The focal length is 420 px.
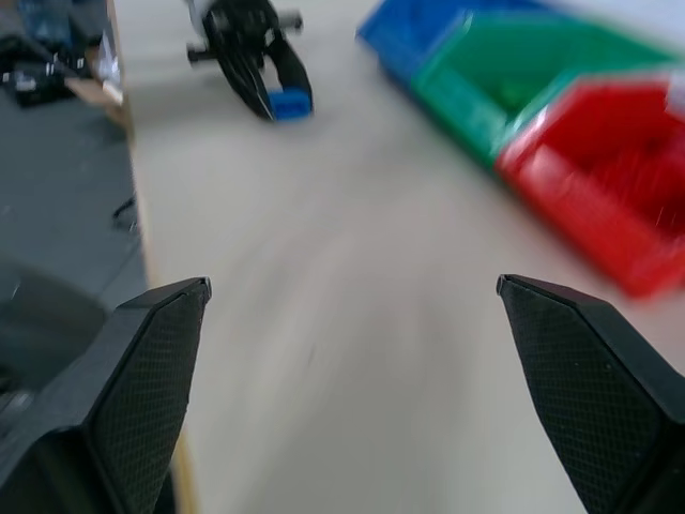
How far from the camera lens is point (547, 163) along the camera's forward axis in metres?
0.247

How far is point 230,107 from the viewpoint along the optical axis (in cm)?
34.7

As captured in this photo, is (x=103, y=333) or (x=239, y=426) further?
(x=239, y=426)

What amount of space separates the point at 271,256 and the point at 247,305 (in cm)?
3.6

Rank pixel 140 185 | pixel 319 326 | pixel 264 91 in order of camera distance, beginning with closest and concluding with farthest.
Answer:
pixel 319 326
pixel 140 185
pixel 264 91

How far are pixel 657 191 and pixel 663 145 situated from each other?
0.240 ft

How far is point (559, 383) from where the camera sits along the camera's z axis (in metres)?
0.077

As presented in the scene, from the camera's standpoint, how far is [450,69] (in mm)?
335

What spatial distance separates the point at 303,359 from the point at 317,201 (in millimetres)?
114

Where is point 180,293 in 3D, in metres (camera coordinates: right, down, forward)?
(-0.032, 0.008, 0.087)

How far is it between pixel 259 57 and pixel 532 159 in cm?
23.0

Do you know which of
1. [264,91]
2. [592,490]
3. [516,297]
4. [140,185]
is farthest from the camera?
[264,91]

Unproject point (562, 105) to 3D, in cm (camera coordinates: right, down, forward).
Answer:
(13.3, -8.9, 24.9)

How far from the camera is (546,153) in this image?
0.819 ft

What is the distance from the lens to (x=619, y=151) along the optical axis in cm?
28.2

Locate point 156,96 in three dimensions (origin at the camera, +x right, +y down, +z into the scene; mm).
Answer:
(-149, -131, 348)

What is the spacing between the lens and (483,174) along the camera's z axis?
30.3 cm

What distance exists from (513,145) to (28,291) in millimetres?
401

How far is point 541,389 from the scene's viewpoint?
0.274 ft

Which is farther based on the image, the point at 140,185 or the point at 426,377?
the point at 140,185

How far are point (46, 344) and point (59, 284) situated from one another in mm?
60

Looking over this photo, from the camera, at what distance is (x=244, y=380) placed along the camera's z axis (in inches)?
6.82
